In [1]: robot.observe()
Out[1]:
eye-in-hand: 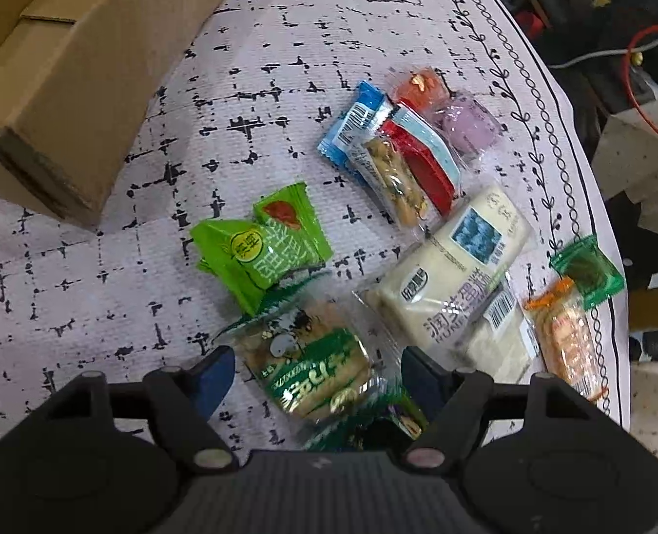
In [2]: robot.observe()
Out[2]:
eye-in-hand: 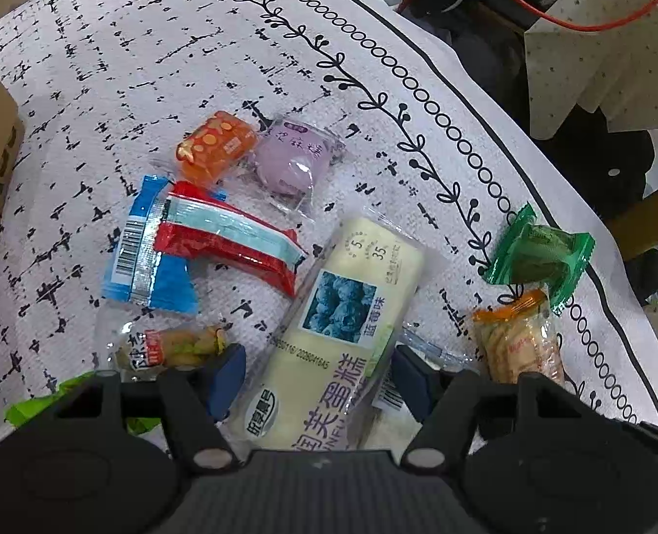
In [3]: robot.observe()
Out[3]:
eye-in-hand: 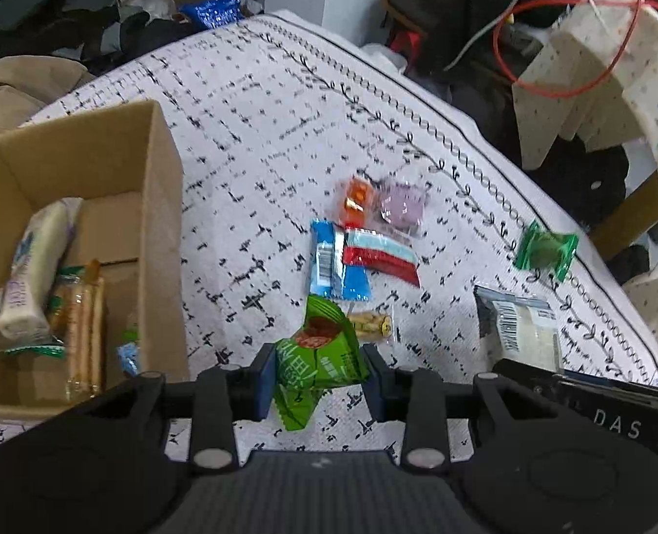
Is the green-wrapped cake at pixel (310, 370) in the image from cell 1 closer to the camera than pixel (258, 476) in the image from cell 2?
No
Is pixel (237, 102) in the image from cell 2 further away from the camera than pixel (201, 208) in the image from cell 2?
Yes
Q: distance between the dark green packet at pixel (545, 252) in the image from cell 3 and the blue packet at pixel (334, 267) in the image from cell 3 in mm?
196 mm
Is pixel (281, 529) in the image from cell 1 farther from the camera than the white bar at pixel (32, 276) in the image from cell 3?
No
